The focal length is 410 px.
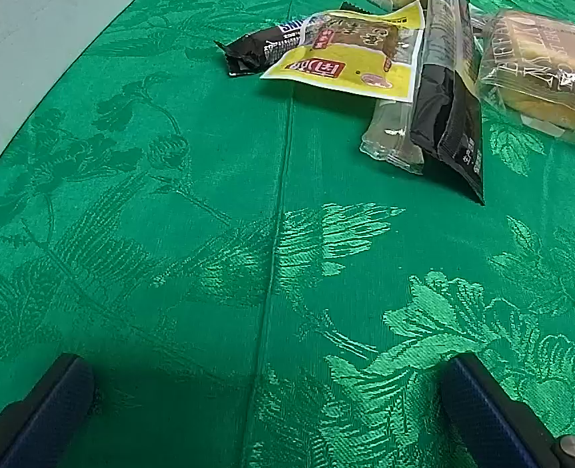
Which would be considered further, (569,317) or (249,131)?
(249,131)

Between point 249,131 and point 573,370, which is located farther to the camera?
point 249,131

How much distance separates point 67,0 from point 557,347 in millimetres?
320

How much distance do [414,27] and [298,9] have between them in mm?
118

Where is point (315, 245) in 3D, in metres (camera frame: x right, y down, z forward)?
(0.010, 0.004, 0.145)

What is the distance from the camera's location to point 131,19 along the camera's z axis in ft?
0.92

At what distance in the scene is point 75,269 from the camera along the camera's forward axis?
135mm

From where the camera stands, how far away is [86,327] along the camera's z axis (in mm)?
121

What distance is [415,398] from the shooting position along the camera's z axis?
112mm

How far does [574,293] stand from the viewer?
134 mm

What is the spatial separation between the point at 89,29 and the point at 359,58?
19.5cm

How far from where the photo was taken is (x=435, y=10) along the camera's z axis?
21.6cm

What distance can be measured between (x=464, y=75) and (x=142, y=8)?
261mm

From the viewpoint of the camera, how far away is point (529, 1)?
1.280ft

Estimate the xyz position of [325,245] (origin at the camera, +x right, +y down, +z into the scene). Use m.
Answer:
(0.013, 0.004, 0.145)

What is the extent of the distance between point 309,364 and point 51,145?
0.16 meters

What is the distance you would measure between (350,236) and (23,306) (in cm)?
12.2

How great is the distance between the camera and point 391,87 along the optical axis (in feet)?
0.57

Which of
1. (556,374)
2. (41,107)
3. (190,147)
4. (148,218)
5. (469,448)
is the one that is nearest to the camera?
(469,448)

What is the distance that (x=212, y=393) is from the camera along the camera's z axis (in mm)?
111

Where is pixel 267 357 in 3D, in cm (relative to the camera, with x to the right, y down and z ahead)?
(-0.6, 3.7, 11.9)

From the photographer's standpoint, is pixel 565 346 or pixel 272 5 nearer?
pixel 565 346

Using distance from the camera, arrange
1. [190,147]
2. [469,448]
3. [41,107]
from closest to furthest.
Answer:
1. [469,448]
2. [190,147]
3. [41,107]
